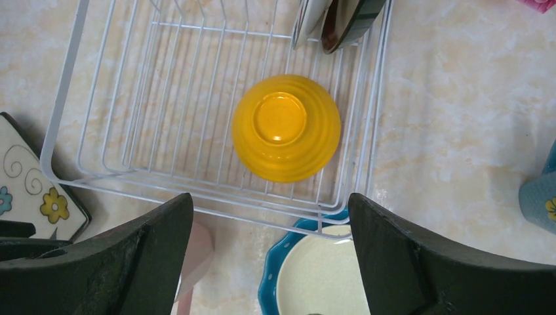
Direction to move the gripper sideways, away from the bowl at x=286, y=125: left.
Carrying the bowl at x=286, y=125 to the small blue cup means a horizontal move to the right in the frame.
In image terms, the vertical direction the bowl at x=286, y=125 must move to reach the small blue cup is down.
